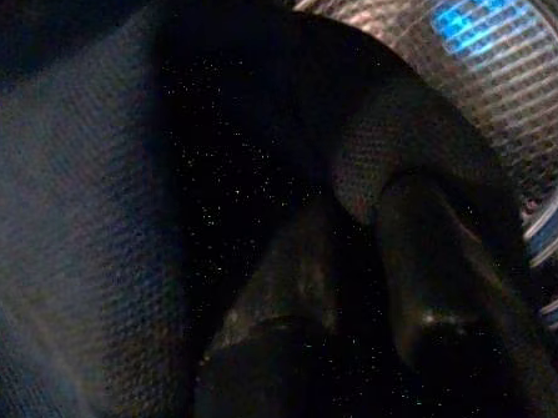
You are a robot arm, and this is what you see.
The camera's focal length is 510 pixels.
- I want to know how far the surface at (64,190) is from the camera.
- 6.4 centimetres
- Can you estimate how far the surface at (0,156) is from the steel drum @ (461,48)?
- 47.6 centimetres
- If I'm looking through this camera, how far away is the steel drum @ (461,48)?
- 47.3 centimetres
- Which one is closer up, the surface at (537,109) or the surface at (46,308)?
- the surface at (46,308)
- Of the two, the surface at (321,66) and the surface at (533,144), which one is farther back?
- the surface at (533,144)
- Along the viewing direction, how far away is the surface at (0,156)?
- 7.4 centimetres
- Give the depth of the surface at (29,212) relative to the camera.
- 6.8 centimetres
